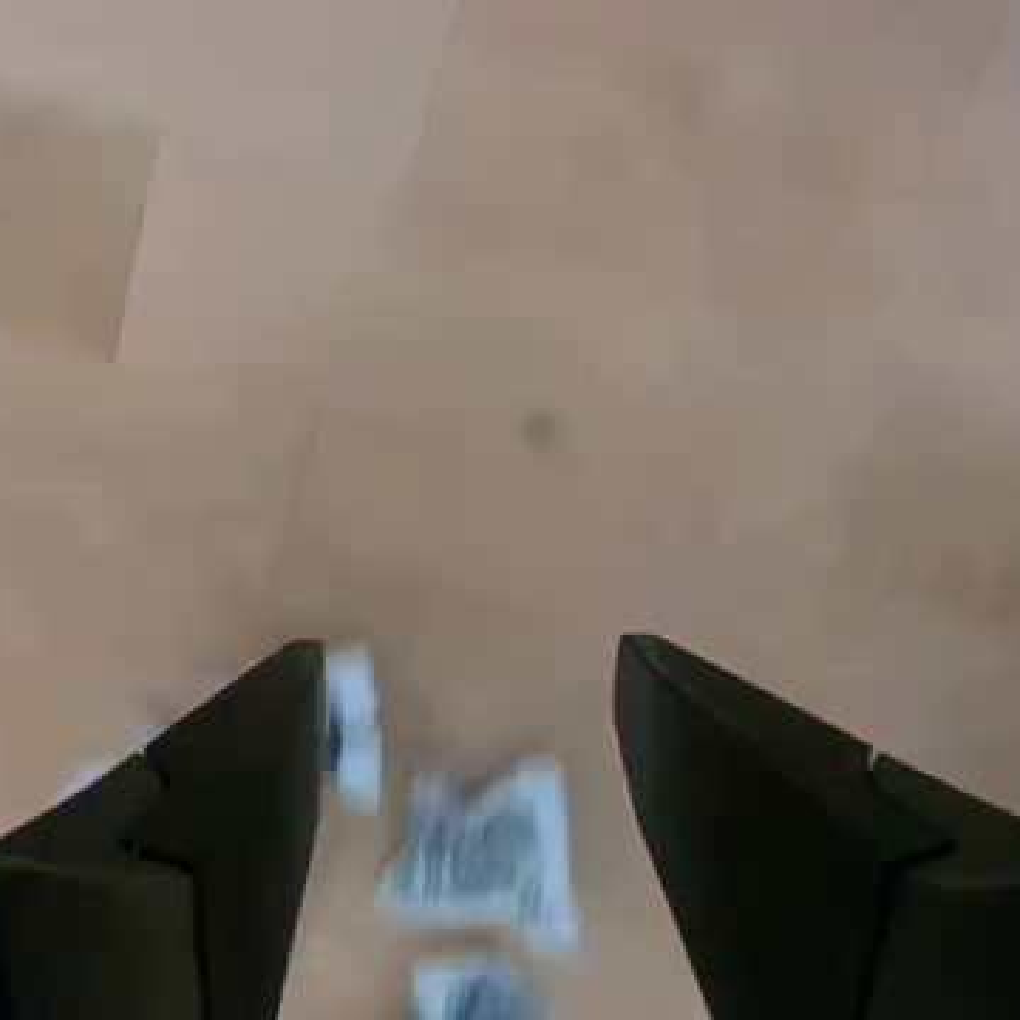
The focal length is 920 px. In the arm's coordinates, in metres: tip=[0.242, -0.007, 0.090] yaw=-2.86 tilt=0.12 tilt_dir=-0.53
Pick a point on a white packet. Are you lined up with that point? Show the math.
White packet: pixel (477, 874)
Spot straight below the gripper: (467, 482)
Offset right in the image ≈ 0.006 m
Offset up in the image ≈ -0.092 m
Image right, in the arm's axes = (cos(yaw), sin(yaw)) = (cos(-2.86), sin(-2.86)) = (-0.961, -0.278)
Image up, in the arm's axes = (-sin(yaw), cos(yaw)) = (0.278, -0.961)
Move = offset right × image right + offset up × image up = 0.006 × (-0.961, -0.278) + (-0.092) × (0.278, -0.961) = (-0.031, 0.087) m
Target = tip + move = (0.242, -0.007) + (-0.031, 0.087) = (0.211, 0.080) m
Distance to move = √((-0.031)² + 0.087²) = 0.092 m
Lined up (within 0.02 m)? 0.092 ≥ 0.02, so no
